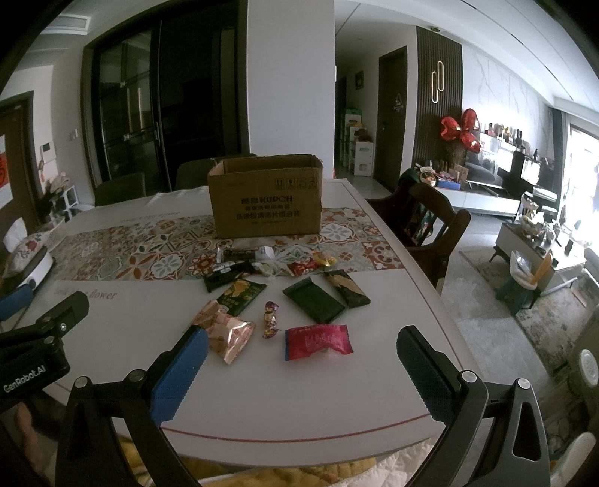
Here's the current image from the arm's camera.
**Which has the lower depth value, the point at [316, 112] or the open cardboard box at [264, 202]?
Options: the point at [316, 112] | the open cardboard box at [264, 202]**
the open cardboard box at [264, 202]

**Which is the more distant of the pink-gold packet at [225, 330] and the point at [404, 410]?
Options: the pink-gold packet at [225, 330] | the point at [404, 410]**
the pink-gold packet at [225, 330]

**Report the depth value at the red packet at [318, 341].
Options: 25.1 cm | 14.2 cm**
25.1 cm

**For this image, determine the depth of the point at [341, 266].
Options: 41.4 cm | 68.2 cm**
41.4 cm

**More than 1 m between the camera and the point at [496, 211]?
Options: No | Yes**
Yes

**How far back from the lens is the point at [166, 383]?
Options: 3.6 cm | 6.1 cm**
6.1 cm

